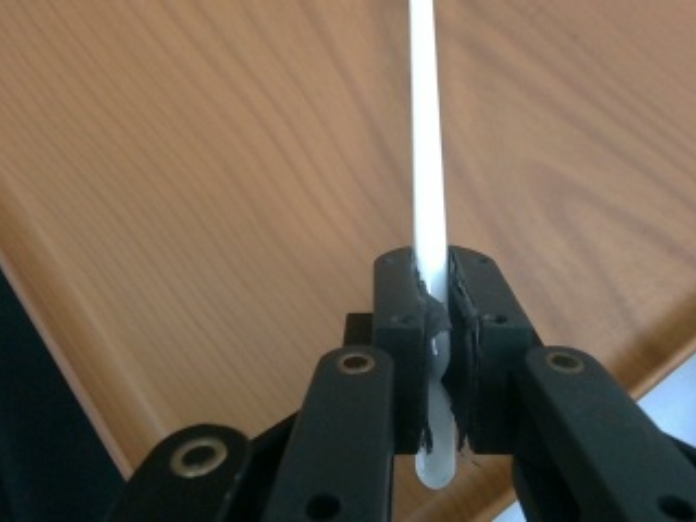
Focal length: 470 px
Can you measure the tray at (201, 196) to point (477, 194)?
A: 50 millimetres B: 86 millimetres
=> B
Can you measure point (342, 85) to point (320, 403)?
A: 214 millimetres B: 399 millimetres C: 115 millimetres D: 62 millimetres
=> C
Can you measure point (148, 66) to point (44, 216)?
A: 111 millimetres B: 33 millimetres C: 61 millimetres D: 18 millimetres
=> C
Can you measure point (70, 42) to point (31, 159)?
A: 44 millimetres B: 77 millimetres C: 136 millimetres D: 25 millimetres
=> A
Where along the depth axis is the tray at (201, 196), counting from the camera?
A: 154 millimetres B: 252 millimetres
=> A
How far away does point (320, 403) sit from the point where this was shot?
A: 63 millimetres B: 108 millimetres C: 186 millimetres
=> A
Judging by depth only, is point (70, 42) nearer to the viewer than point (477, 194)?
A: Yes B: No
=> B
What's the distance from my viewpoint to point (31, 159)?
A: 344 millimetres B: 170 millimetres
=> B
